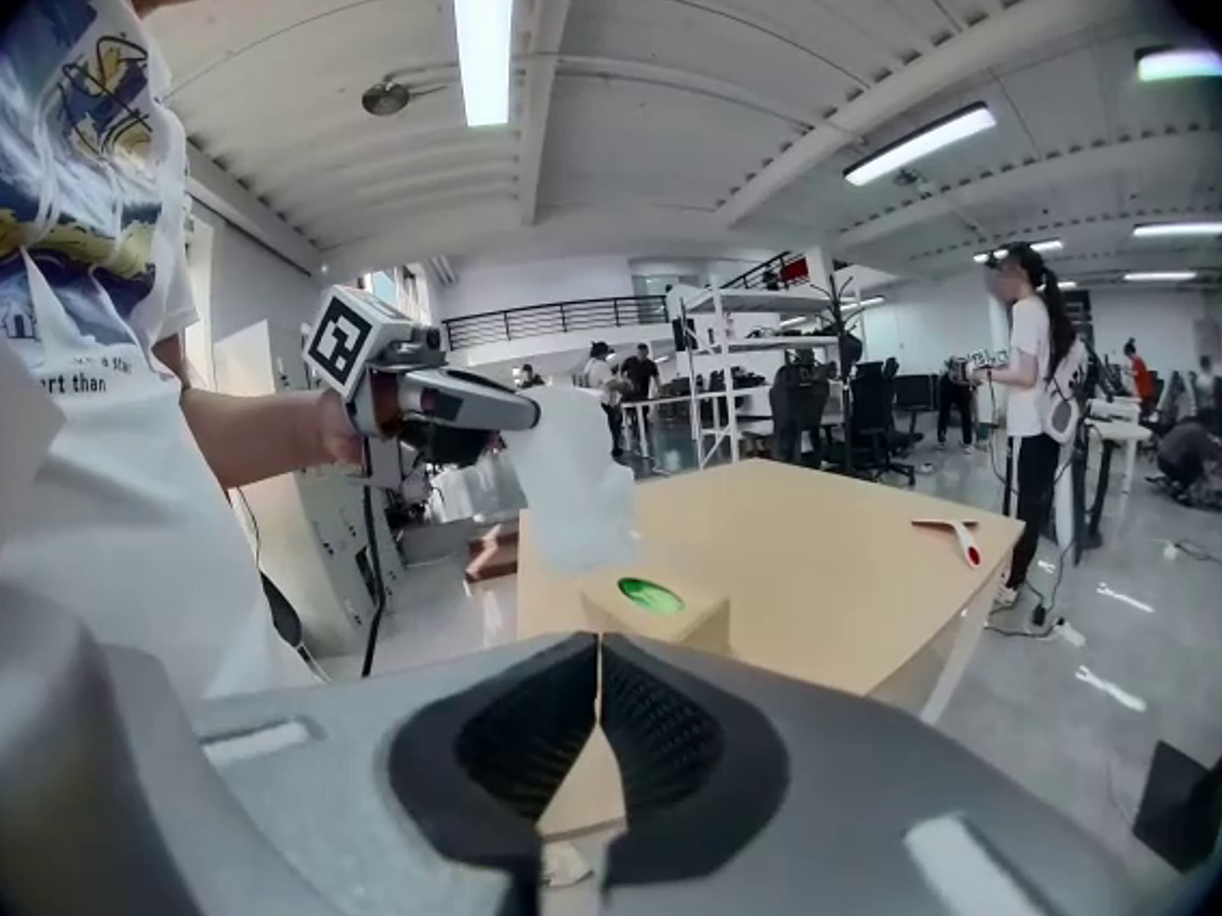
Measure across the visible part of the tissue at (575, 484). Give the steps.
True size ≈ 14.8 cm
Edges: (548, 386), (598, 565)
Size in the image = √((598 − 548)² + (565 − 386)²) = 186 px
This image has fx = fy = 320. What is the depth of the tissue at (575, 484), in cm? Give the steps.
Depth = focal length × true size / size in the image = 320 × 14.8 / 186 = 25.5 cm
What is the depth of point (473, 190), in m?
1.947
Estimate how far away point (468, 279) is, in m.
5.005
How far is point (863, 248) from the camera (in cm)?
312.7
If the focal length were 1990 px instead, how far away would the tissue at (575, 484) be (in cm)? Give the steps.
Depth = focal length × true size / size in the image = 1990 × 14.8 / 186 = 158.3 cm
